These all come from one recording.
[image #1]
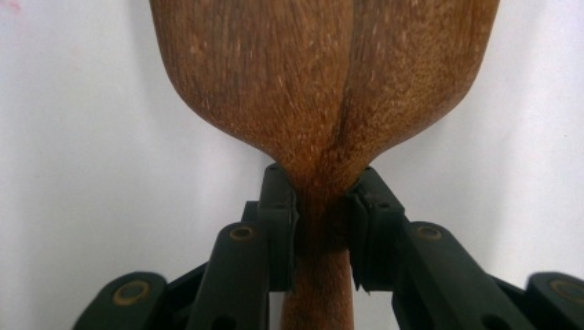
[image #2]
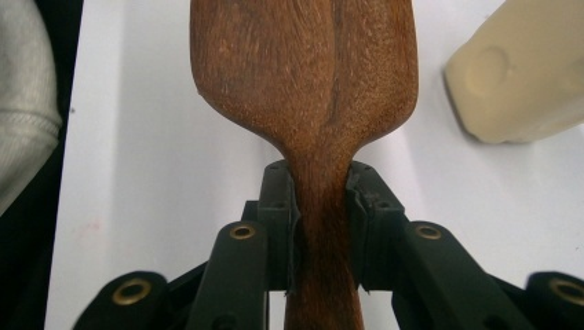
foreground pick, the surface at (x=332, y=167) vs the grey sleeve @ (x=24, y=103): surface at (x=332, y=167)
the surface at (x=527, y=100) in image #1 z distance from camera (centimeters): 11
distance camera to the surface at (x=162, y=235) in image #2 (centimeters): 17
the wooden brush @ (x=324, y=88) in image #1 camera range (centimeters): 6
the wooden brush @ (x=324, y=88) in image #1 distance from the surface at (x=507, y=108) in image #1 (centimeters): 9
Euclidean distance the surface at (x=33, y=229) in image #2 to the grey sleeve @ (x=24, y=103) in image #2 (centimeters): 8
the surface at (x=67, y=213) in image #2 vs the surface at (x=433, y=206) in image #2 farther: surface at (x=433, y=206) in image #2
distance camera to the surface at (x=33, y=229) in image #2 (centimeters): 17
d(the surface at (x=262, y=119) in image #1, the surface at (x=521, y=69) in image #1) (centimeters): 11
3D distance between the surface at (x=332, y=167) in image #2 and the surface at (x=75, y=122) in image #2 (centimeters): 17
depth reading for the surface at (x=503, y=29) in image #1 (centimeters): 11
